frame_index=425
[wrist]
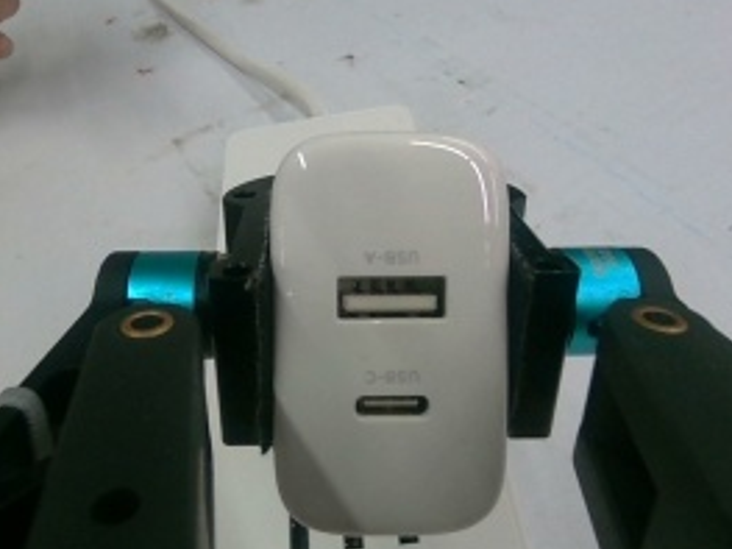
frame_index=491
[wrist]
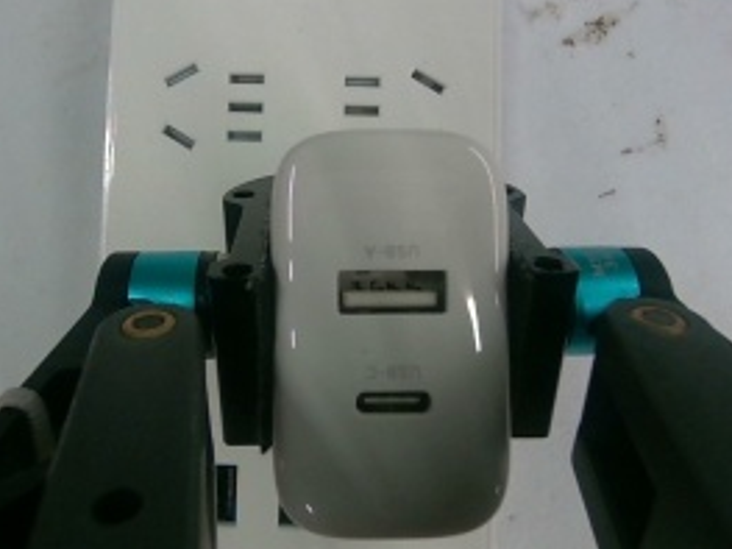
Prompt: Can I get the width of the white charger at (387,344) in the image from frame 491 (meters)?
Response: around 0.032 m

